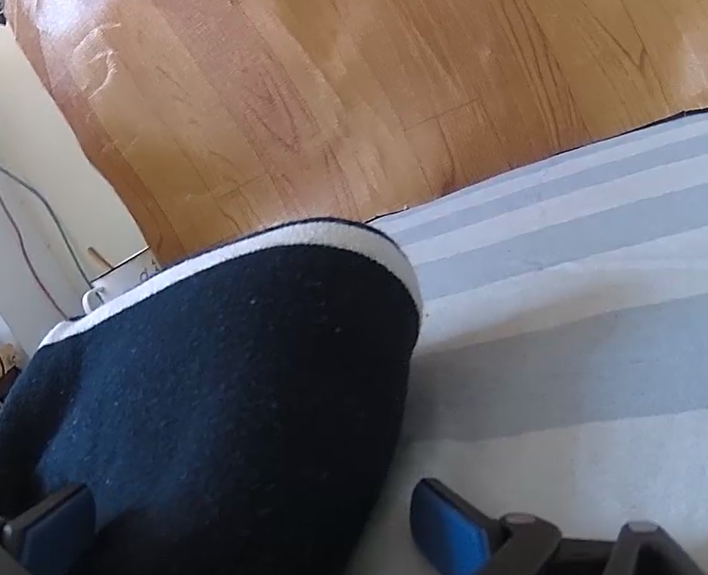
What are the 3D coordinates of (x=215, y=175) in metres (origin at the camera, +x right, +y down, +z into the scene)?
(-0.160, -0.135, 0.644)

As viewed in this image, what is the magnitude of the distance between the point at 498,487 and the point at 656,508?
0.045 m

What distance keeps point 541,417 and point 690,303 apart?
0.074 metres

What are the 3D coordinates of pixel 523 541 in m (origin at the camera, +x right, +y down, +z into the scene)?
(0.029, 0.040, 0.083)

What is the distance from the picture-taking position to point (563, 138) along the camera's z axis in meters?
0.470

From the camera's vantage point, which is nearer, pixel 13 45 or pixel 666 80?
pixel 666 80

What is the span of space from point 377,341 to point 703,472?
0.305 feet

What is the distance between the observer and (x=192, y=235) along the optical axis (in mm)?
699

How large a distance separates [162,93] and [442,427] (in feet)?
1.899

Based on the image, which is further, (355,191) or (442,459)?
(355,191)

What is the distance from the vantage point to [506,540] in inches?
3.51

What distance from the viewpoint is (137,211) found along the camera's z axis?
2.339 feet

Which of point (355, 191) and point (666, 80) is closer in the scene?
point (666, 80)

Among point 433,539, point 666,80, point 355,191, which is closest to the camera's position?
point 433,539

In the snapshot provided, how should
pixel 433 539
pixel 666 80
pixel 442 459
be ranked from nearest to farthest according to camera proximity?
1. pixel 433 539
2. pixel 442 459
3. pixel 666 80

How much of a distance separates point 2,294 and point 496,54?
2.615 feet

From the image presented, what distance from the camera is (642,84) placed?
1.357 feet

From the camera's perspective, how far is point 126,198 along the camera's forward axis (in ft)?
2.333

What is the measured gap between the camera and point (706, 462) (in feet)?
0.362

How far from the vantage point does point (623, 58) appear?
41.4 cm

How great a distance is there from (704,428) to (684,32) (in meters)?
0.406

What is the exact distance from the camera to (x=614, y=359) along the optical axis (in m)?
0.166

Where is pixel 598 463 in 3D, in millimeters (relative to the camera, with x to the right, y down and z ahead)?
(64, 42, 130)
